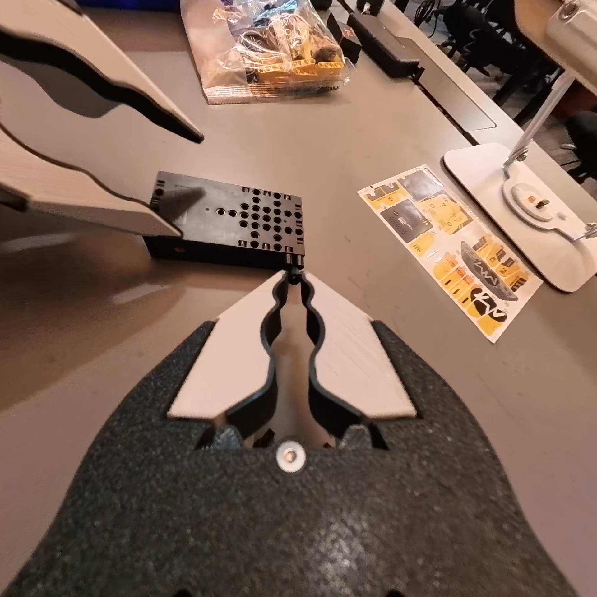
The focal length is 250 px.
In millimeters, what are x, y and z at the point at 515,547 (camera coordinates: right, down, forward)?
(38, 43, 43)

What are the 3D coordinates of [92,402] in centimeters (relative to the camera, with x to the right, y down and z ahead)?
(-10.9, 5.5, 13.3)

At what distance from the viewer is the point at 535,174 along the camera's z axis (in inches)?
14.57

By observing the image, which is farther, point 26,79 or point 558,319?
point 558,319

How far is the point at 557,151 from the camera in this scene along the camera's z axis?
228.2cm

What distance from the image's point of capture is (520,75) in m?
1.393

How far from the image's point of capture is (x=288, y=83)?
0.289m

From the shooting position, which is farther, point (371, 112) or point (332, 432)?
point (371, 112)

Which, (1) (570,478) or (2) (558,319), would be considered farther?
(2) (558,319)

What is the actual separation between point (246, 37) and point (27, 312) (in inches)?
13.12

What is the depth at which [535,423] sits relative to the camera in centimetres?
20.0

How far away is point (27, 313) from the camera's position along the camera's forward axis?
14.1 cm

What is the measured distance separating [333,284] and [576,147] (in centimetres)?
218.5

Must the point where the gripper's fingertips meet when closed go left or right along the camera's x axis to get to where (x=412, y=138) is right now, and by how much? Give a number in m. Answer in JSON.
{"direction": "right", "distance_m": 0.152}

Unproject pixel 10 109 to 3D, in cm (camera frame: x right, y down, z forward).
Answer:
(-22.1, -14.5, 19.2)

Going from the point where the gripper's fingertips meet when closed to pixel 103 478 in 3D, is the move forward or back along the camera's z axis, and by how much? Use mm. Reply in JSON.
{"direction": "back", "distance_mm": 101}

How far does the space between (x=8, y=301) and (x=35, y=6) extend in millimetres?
139

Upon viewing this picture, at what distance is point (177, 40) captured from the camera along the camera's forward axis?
0.286m

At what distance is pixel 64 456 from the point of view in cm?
12.1

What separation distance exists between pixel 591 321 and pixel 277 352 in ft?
1.145

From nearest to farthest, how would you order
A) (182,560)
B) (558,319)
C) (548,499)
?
1. (182,560)
2. (548,499)
3. (558,319)

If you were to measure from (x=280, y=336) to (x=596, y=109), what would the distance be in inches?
156.61

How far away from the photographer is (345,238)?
23.0cm

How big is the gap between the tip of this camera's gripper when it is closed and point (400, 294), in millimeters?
112

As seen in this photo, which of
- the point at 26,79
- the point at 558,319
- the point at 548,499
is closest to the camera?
the point at 548,499

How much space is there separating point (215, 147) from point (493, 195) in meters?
0.340

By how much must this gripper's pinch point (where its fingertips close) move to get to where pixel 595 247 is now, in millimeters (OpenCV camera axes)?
(393, -53, 179)
